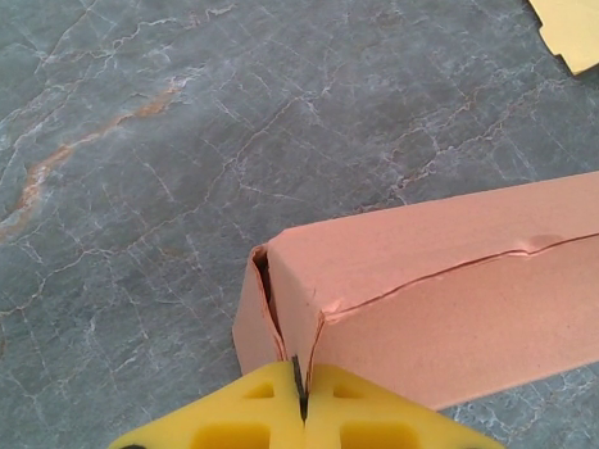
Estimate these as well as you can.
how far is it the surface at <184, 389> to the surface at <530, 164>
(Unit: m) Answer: Approximately 0.19 m.
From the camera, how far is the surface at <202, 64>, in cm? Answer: Somewhere near 24 cm.
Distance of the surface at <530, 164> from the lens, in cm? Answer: It's roughly 25 cm from the lens.
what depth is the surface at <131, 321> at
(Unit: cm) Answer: Somewhere near 19 cm.
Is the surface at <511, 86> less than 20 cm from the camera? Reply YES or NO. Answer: NO
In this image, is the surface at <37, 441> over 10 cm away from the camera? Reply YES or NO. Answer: YES
